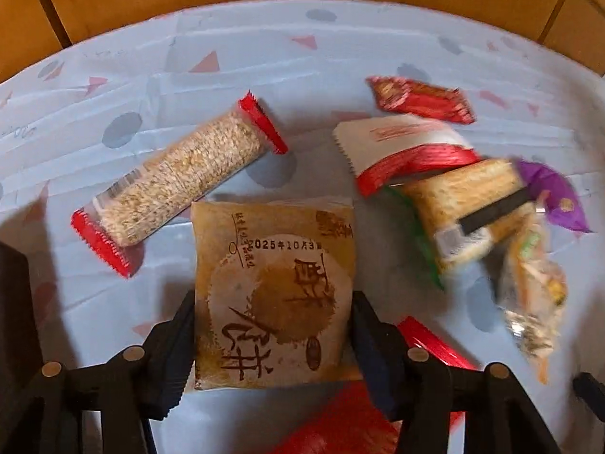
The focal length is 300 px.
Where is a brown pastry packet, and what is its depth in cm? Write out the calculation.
Position in the image: (272, 266)
Edges: (196, 295), (352, 292)
Apparent size = sqrt((352 - 196)^2 + (295 - 292)^2) = 156 px
Physical size ≈ 5.7 cm
Depth = focal length * physical size / apparent size = 300 * 5.7 / 156 = 11.0 cm
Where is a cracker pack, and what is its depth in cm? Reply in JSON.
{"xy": [464, 209], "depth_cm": 12.6}
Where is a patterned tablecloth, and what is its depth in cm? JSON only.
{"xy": [99, 305], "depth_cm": 12.7}
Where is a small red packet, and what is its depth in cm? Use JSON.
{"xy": [420, 101], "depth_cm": 16.4}
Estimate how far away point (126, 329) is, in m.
0.12
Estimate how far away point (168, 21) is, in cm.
23.7
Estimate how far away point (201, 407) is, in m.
0.11
